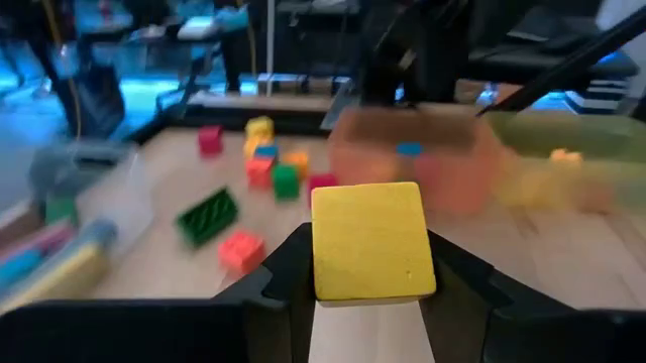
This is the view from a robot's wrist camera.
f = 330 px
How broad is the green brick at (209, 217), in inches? 1.5
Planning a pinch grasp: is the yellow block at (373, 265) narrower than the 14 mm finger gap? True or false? False
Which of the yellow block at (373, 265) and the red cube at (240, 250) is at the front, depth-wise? yellow block
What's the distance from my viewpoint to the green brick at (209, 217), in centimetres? 34.1
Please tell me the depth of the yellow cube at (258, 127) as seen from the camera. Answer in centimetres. 50.0
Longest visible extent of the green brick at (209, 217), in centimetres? 6.4
